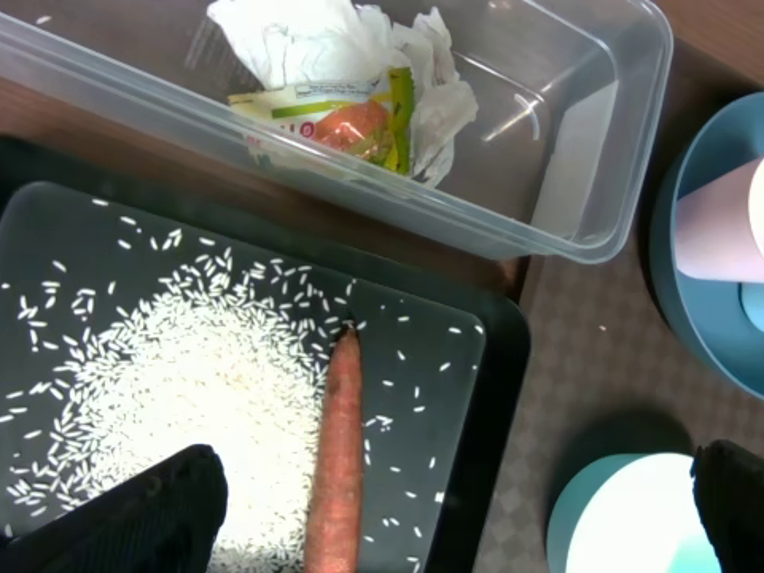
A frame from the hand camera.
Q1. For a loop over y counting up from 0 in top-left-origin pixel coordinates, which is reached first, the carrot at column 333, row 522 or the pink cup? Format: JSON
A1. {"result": "the pink cup"}

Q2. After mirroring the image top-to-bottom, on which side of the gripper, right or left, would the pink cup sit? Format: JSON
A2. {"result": "right"}

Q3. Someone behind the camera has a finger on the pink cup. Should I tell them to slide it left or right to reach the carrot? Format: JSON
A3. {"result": "left"}

